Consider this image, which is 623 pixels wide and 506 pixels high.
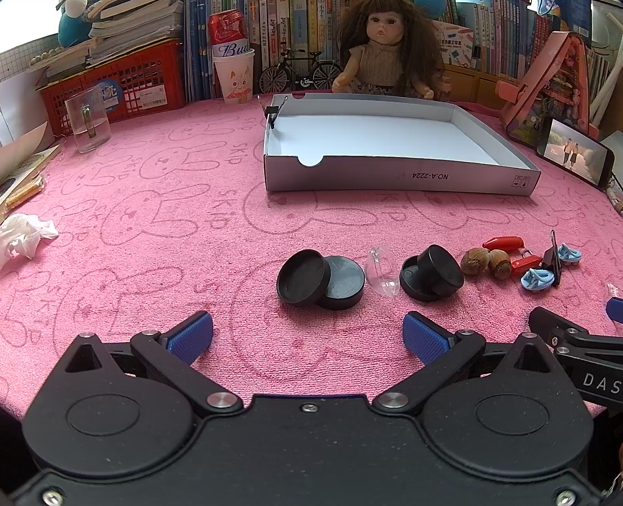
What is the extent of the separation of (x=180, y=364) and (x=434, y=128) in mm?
441

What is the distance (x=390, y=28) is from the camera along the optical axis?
1.188ft

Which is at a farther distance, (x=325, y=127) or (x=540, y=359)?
(x=325, y=127)

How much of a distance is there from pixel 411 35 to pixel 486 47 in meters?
0.25

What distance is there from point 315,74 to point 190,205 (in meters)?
0.42

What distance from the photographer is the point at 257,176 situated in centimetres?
26.9

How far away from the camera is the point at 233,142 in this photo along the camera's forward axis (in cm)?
33.1

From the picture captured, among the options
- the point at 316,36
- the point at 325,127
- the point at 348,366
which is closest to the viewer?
the point at 348,366

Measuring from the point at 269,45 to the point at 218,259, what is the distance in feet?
1.65

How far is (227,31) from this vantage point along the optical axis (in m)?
0.36

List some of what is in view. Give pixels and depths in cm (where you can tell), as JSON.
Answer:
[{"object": "clear cap", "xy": [382, 271]}, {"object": "pink cloth", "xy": [155, 233], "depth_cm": 21.1}]

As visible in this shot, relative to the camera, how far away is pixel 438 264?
6.31 inches

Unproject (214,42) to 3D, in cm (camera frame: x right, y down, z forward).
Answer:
(-16.6, -35.7, 38.2)

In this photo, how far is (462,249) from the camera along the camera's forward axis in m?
0.20

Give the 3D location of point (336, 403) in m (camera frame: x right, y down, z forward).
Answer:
(0.006, 0.035, 0.062)

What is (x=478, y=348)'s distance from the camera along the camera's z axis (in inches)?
3.10

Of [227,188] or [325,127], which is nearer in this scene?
[227,188]

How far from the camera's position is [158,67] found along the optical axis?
1.385ft
